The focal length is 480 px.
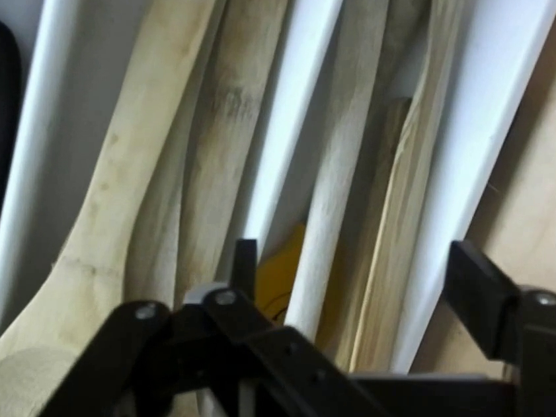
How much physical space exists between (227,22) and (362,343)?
0.15 metres

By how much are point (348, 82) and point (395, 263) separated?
0.08 meters

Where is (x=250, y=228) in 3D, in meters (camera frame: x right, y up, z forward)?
(-0.013, -0.010, 0.225)

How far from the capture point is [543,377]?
0.09m

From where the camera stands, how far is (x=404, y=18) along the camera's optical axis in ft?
0.71

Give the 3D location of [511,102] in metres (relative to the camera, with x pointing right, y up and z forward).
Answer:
(0.098, 0.045, 0.209)

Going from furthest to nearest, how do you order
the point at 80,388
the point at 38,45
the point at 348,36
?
the point at 348,36
the point at 38,45
the point at 80,388

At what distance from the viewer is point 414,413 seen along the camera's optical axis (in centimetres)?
8.6

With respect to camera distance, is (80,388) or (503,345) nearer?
(80,388)

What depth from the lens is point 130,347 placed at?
0.327ft

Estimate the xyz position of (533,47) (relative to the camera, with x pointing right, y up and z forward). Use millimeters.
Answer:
(104, 66, 203)

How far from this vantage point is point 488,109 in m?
0.21

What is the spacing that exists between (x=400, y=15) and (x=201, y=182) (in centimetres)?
11.4

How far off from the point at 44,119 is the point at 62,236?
0.166ft

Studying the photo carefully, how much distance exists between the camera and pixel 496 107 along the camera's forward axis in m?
0.21

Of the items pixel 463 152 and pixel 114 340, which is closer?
pixel 114 340

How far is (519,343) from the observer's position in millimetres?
98

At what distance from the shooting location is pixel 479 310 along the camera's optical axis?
5.60 inches

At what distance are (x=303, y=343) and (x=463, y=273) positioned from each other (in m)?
0.08

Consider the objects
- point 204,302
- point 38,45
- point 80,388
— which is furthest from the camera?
point 38,45

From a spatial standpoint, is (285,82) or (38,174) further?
(285,82)

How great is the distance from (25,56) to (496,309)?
189mm

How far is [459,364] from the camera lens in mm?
240
